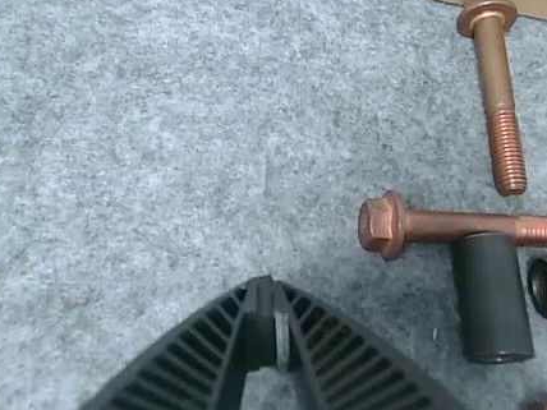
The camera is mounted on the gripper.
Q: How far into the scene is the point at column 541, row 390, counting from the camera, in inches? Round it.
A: 6
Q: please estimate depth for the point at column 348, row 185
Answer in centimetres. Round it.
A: 18
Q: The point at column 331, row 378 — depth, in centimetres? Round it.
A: 10
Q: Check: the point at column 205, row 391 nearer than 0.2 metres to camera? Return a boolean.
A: true
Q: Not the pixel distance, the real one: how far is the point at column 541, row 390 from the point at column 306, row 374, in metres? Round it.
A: 0.10
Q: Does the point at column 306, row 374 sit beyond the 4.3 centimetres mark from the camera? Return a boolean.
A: true
